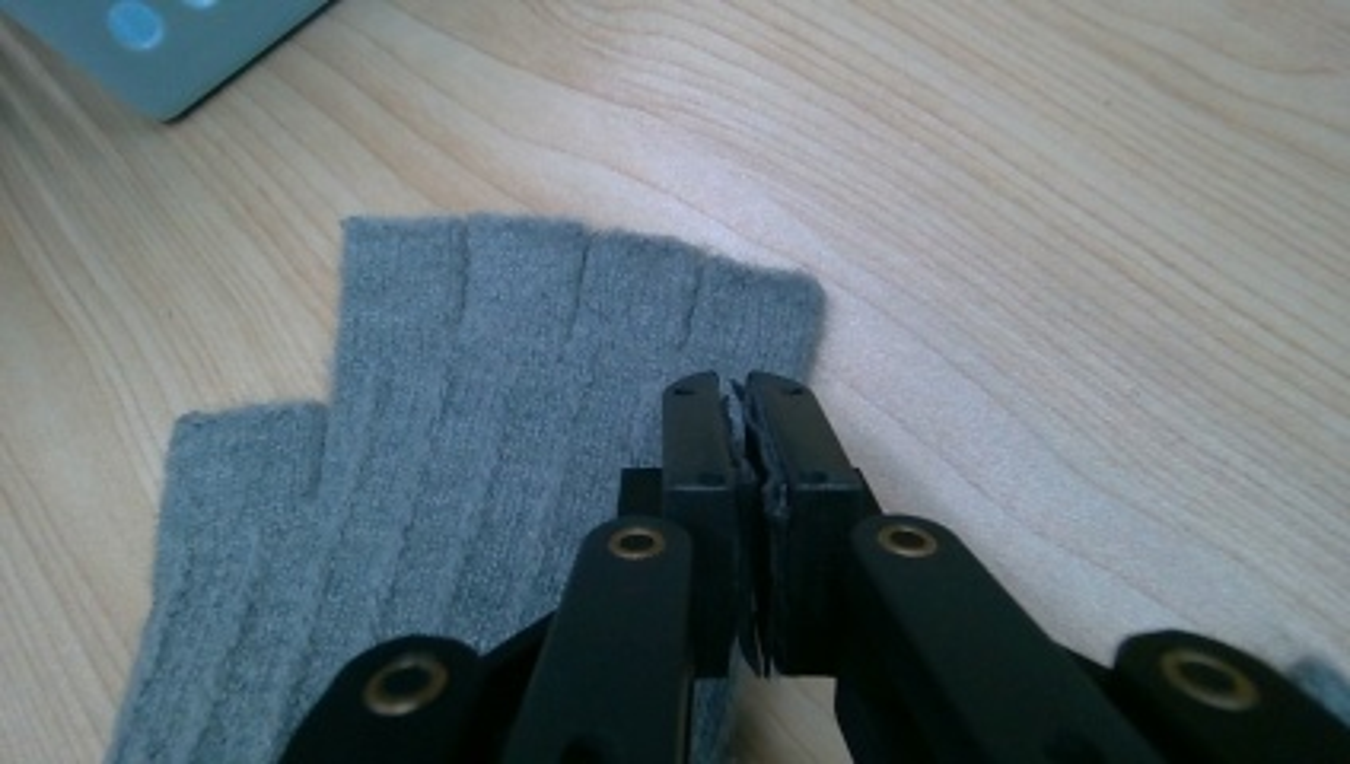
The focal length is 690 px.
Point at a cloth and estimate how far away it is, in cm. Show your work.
Position in the image: (377, 517)
Opposite edges: (118, 721), (641, 237)
Size in the image = √((641 - 118)² + (721 - 237)²) = 713 px
True size ≈ 12.4 cm
Depth = focal length × true size / size in the image = 690 × 12.4 / 713 = 12.0 cm
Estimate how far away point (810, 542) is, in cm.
7.3
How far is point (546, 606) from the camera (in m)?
0.097
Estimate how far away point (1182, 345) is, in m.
0.121
